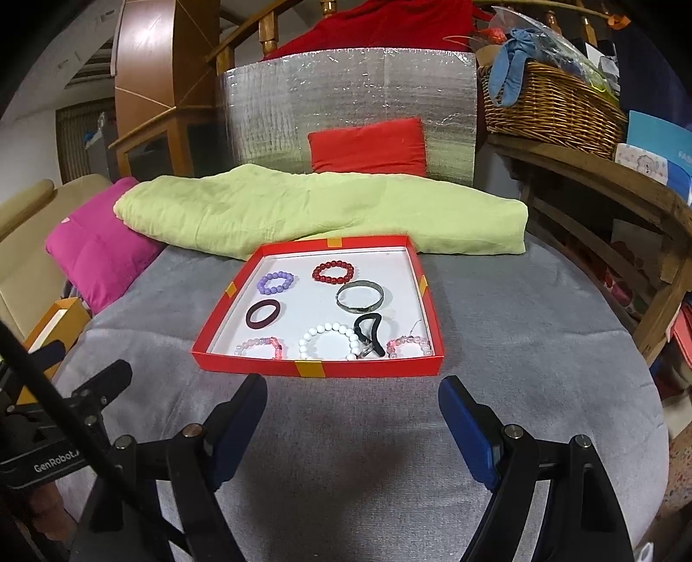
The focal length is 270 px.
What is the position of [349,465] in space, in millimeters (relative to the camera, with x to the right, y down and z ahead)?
(-1, 129, 184)

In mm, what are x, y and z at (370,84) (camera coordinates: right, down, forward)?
(70, -786, 707)

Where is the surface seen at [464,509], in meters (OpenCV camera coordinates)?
(0.086, 0.155, 0.142)

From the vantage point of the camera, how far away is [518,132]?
0.474 meters

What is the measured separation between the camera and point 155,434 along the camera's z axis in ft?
0.644

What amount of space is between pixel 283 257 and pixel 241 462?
356 millimetres

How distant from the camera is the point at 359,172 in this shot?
2.703 ft

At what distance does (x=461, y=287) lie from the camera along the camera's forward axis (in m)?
0.369

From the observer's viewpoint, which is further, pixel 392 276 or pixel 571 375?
pixel 392 276

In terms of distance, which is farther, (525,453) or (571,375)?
(571,375)

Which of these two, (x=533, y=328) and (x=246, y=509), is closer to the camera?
(x=246, y=509)

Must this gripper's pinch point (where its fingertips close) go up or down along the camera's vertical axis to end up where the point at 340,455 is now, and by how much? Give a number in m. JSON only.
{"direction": "down", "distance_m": 0.087}

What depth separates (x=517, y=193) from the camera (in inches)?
34.48

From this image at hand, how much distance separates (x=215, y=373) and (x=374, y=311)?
20.5 centimetres

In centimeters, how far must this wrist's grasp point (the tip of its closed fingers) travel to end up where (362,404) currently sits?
11.6

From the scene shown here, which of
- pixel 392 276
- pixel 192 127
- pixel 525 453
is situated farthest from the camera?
pixel 192 127

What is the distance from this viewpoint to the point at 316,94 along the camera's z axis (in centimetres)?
74.8

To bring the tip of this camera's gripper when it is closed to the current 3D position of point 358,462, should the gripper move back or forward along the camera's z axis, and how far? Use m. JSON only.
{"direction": "forward", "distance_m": 0.057}

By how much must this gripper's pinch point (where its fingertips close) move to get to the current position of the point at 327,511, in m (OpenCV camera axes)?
(-0.019, 0.118, 0.025)

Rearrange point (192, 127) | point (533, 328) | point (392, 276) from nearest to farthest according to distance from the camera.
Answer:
point (533, 328)
point (392, 276)
point (192, 127)

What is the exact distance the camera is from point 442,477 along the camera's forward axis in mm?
167

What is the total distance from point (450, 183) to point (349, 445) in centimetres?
50.7

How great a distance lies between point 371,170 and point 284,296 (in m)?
0.650

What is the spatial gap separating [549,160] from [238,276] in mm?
733

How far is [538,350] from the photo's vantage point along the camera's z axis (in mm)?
262

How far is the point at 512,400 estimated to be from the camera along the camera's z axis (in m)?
0.216

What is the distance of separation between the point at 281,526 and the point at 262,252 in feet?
1.397
